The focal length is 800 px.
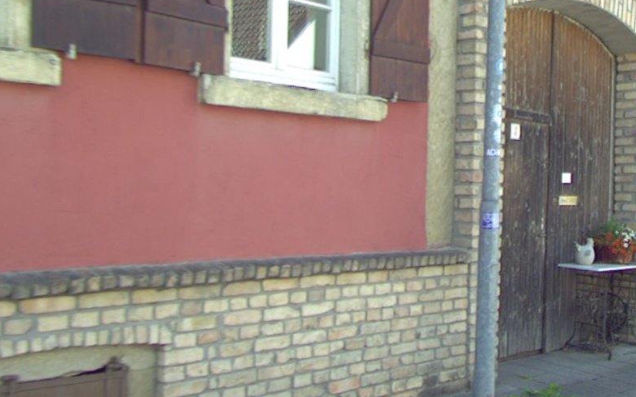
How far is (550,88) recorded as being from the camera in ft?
22.3

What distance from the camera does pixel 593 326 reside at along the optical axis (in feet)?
22.6

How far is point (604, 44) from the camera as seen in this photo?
7.42m

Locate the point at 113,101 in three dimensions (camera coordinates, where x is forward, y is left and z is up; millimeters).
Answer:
(3848, 962, 441)

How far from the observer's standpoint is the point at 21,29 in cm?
355

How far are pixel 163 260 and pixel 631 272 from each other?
5.05 metres

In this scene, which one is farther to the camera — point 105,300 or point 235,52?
point 235,52

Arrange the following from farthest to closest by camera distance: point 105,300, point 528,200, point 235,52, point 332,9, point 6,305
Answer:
point 528,200 → point 332,9 → point 235,52 → point 105,300 → point 6,305

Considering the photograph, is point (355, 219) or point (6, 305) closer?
point (6, 305)

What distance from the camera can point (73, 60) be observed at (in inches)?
145

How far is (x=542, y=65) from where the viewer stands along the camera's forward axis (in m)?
6.72

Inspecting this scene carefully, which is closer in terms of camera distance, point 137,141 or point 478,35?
point 137,141

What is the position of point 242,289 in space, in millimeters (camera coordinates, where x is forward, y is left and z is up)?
(4221, 392, -458)

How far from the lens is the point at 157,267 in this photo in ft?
12.9

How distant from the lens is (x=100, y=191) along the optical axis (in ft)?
12.4

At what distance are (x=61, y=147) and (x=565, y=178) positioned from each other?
15.5ft

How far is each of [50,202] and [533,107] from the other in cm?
432

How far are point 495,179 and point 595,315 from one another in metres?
2.20

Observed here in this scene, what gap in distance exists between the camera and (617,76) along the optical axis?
758 centimetres

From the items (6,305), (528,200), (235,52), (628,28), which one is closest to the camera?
(6,305)

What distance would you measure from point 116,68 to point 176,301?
111 cm

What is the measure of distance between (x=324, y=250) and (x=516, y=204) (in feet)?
7.93

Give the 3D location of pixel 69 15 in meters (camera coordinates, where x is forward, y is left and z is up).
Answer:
(3.59, 1.09, 0.77)
